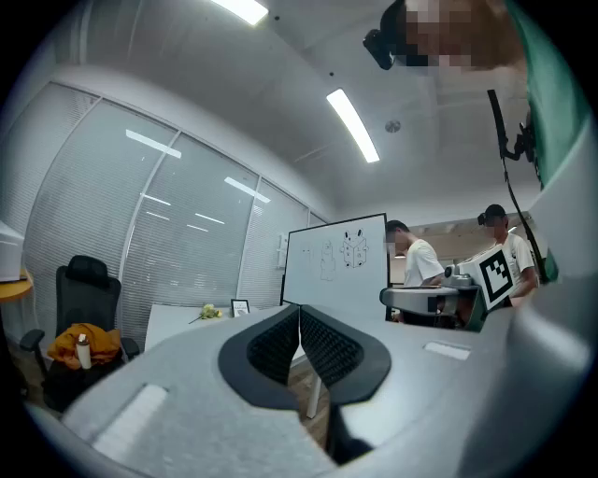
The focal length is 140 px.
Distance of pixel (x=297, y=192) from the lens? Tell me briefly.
Roughly 2.41 m from the viewpoint.

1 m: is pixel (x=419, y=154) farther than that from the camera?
Yep

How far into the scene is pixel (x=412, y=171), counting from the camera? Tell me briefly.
Roughly 2.44 m from the viewpoint.

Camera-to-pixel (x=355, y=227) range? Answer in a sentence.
I'd estimate 1.28 m.

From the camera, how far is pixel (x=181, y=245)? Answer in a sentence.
That's 1.06 m.

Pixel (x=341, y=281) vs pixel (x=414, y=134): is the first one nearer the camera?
Yep

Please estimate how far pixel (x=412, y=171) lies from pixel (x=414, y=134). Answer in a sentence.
It's about 0.95 m.

